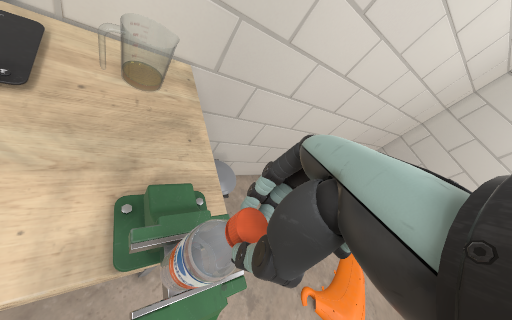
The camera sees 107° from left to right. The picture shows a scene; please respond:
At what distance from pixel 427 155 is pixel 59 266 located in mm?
2755

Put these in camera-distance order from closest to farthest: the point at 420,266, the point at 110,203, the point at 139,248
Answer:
the point at 420,266
the point at 139,248
the point at 110,203

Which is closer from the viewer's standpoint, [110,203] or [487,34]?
[110,203]

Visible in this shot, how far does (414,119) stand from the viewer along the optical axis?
1.921 m

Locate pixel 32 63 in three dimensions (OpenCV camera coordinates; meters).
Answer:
(-0.459, -0.198, 0.391)

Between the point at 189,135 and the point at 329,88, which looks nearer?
the point at 189,135

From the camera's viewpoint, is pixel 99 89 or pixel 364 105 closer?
pixel 99 89

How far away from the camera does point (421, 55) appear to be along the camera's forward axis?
3.604ft

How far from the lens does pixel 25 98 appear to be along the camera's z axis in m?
0.366

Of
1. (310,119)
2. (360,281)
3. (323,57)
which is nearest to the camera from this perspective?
(323,57)

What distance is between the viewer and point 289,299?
4.524ft

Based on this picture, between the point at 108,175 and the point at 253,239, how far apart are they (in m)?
0.363

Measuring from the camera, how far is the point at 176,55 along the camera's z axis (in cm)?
68.2

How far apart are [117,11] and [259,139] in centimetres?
94.3

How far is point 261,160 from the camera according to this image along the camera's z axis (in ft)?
5.373

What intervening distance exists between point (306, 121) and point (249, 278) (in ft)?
3.773

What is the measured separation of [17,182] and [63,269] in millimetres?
157

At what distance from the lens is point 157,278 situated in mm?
1040

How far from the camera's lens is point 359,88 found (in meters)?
1.189

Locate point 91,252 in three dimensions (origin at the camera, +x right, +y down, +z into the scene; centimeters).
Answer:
(-25.9, 14.6, 30.1)

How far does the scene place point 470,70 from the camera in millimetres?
1419

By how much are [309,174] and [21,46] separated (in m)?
0.644

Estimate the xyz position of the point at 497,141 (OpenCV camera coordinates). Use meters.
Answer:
(2.115, -0.162, 1.670)
